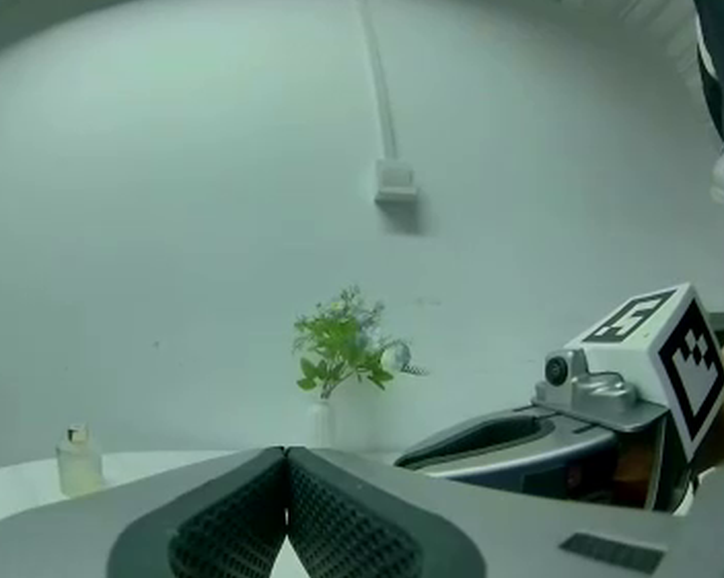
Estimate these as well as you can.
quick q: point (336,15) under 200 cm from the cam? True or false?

true

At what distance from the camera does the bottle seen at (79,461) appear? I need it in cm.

28.1 cm

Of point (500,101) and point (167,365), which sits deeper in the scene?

point (500,101)

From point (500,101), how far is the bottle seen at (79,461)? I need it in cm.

129.9 cm

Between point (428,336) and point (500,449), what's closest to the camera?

point (500,449)

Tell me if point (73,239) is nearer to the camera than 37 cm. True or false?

false

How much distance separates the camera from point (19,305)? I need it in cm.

50.0 cm

